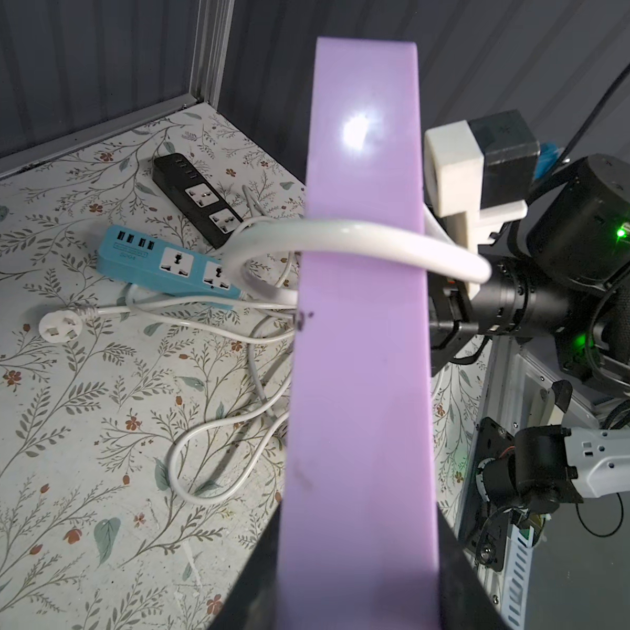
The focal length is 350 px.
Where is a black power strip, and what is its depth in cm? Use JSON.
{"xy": [177, 176], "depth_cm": 50.8}
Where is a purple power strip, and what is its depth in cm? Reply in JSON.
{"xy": [359, 526], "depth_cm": 7.0}
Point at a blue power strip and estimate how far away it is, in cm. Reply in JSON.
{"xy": [139, 259], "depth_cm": 41.1}
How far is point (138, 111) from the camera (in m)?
0.576
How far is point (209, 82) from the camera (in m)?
0.659
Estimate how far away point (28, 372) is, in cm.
34.6
